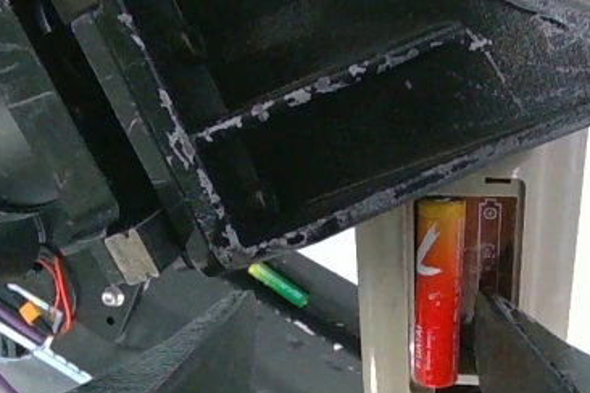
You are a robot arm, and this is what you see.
Q: If the picture loses rows of pixels from its top, does the red battery at <439, 216> outlast the green battery at <268, 276>?
A: no
Q: With image rows numbered from the top starting at zero, is the row number of the red battery at <439, 216> smaller than that of the green battery at <268, 276>?
A: yes
Q: With left and right reversed by mistake, which of the red battery at <439, 216> or the green battery at <268, 276> would be picked as 'the one on the left'?
A: the red battery
Q: Trimming the picture from its left side, which would disappear sooner: the green battery at <268, 276> or the red battery at <439, 216>?
A: the green battery
